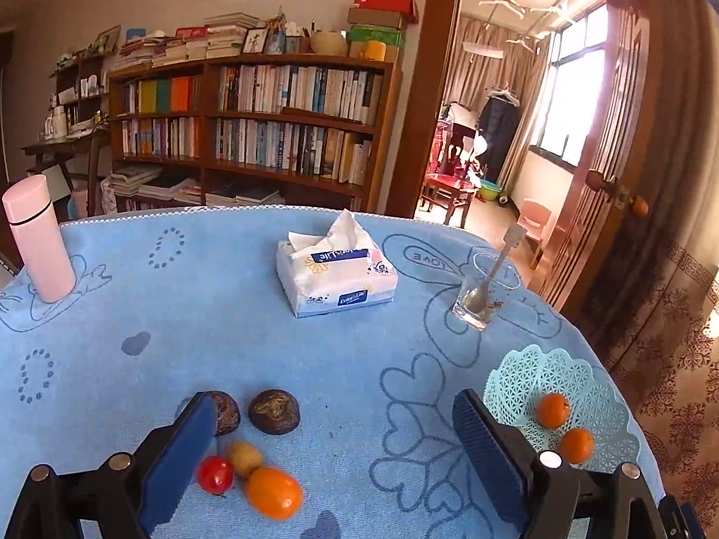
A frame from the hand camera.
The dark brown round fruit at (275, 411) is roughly 0.041 metres across.
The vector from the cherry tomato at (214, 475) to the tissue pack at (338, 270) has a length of 0.241 metres.
